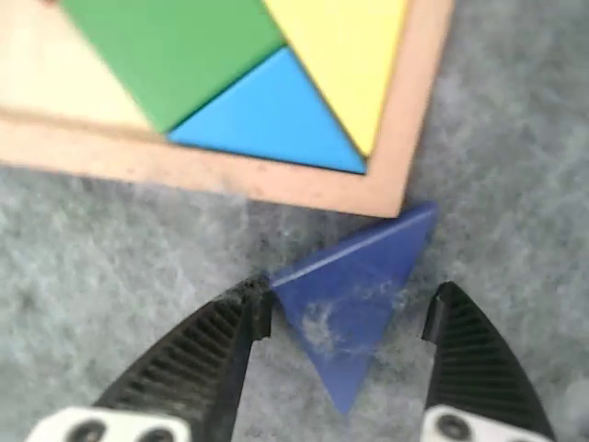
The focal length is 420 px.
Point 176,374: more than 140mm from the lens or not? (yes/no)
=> no
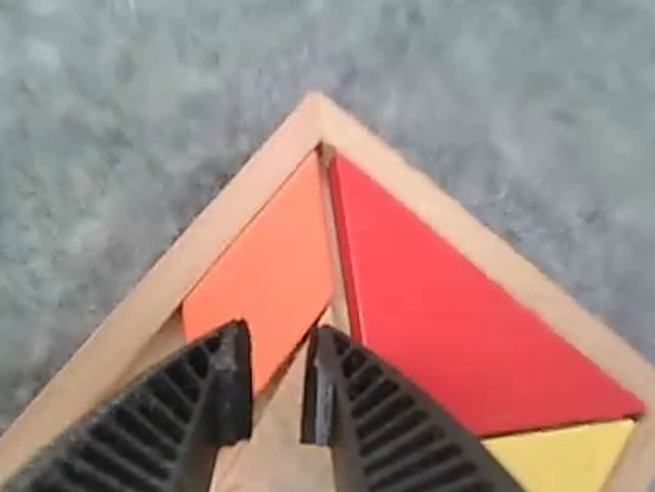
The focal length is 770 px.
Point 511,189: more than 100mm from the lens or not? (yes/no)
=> yes
